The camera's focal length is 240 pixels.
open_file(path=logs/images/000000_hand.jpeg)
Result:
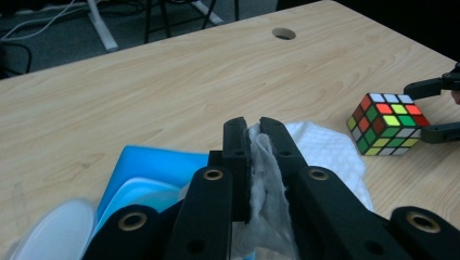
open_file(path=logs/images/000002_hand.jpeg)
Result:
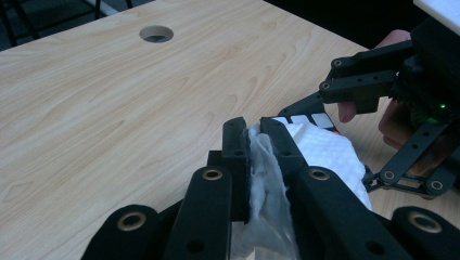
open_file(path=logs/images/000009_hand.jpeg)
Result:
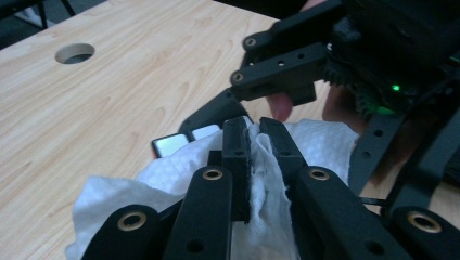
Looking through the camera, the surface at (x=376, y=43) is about 0.115m away.
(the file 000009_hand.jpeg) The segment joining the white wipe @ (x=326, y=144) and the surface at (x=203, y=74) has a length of 0.236m.
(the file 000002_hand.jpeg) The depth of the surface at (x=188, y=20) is 0.392m.
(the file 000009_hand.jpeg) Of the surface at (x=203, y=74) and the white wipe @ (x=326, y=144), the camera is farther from the surface at (x=203, y=74).
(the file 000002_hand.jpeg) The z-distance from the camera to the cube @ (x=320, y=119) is 0.183m.
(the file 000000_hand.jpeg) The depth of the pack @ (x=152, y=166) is 0.186m.
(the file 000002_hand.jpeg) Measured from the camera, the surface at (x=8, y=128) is 0.224m away.
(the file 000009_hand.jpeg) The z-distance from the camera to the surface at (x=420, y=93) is 0.110m.
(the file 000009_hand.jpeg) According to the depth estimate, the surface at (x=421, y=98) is 0.112m from the camera.
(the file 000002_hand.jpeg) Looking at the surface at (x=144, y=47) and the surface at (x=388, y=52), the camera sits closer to the surface at (x=388, y=52).
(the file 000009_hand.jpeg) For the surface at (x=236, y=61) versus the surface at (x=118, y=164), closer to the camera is the surface at (x=118, y=164).
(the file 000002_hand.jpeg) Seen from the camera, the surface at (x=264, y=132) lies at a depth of 0.098m.
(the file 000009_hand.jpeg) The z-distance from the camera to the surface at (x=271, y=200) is 0.078m.
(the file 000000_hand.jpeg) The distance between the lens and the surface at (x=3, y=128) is 0.281m.
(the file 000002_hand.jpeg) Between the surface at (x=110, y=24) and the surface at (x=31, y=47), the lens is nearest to the surface at (x=31, y=47).
